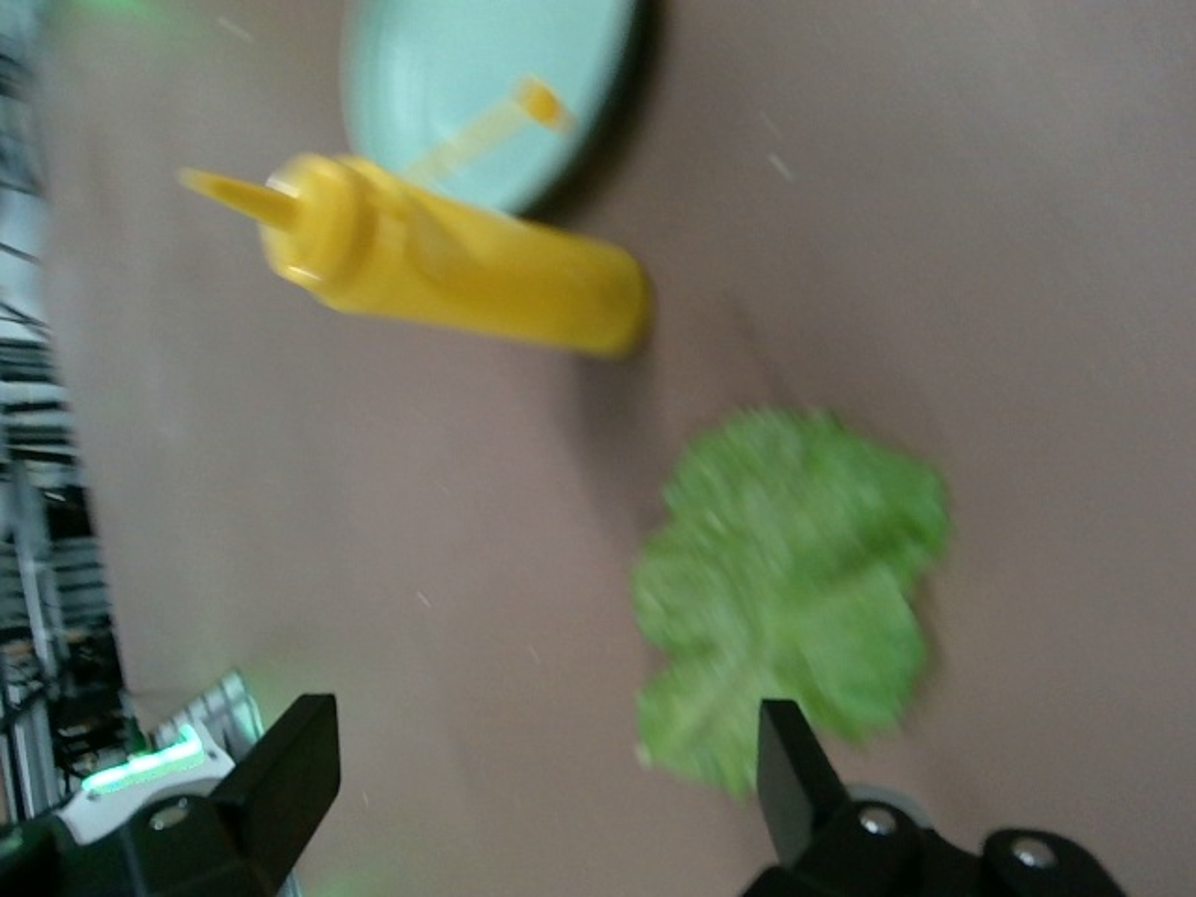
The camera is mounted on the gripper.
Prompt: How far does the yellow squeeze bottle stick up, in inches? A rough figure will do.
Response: roughly 6in

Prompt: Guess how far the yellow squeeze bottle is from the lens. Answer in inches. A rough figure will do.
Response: roughly 8in

